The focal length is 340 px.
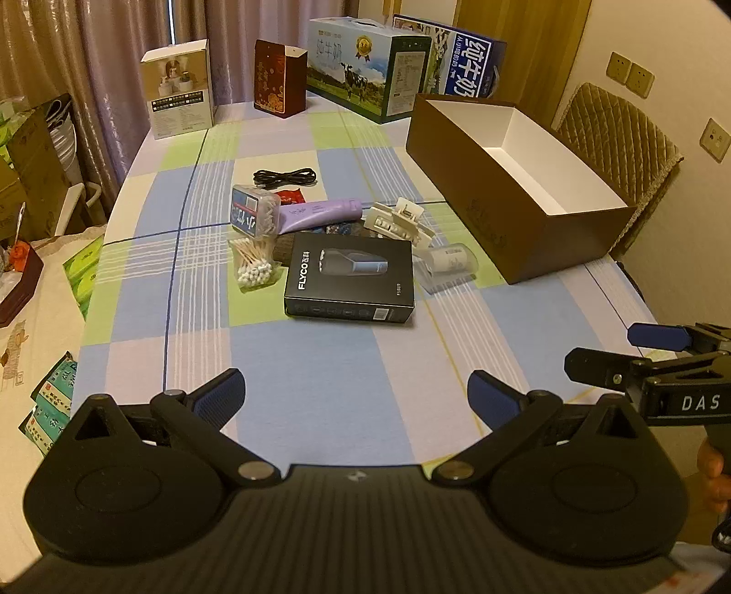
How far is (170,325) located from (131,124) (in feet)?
4.811

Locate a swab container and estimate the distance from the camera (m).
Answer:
(254, 210), 0.372 m

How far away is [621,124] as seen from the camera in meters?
0.663

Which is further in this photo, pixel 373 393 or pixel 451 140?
pixel 451 140

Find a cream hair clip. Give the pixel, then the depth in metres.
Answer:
(398, 222), 0.405 metres

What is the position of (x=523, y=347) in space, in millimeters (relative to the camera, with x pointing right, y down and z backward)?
(188, 65, -348)

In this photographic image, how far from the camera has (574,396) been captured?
31.0 centimetres

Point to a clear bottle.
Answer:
(450, 263)

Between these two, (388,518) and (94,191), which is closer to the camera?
(388,518)

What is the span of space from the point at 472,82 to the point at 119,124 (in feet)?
4.930

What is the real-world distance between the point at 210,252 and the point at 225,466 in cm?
38.4

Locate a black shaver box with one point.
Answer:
(350, 279)

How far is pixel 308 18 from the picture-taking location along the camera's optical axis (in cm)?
114.9

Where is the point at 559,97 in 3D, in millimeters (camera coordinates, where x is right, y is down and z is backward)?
(702, -668, -887)

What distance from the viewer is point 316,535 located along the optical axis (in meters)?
0.044

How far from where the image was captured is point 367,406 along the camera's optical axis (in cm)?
29.6

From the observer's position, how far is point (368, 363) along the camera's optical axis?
1.064 ft

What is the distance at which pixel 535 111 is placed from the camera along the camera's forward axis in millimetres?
922

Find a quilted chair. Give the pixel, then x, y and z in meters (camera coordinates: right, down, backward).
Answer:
(617,142), at (0.747, -0.424, -0.693)

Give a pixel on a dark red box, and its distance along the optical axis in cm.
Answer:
(279, 78), 57.5 cm

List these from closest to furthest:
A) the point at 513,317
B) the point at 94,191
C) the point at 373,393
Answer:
the point at 373,393 → the point at 513,317 → the point at 94,191

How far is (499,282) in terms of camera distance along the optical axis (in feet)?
1.342
